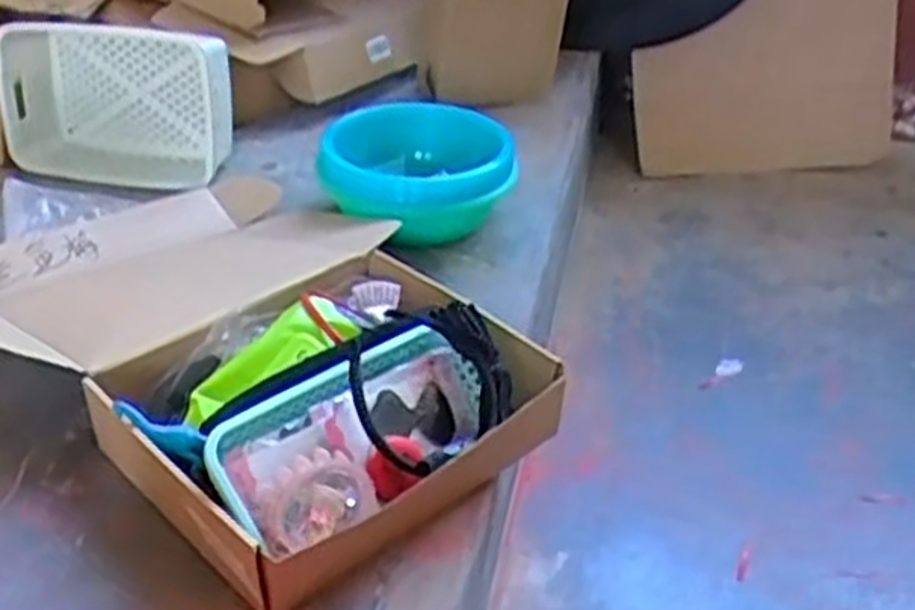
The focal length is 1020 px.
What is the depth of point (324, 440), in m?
0.786
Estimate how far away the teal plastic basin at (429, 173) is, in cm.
125.1
